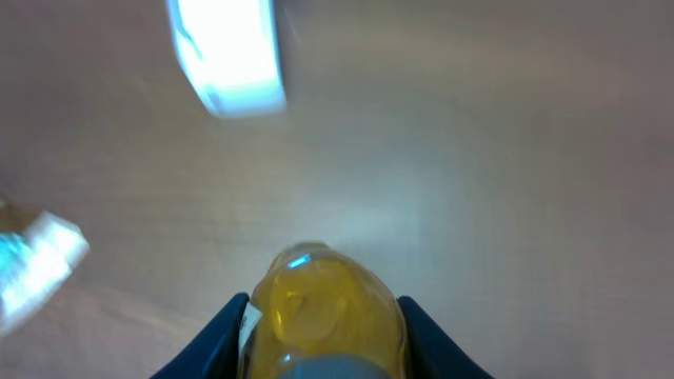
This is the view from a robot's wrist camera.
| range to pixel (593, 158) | 14.0 inches |
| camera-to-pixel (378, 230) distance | 13.6 inches |
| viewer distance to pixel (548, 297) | 12.6 inches |
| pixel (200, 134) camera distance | 15.3 inches |
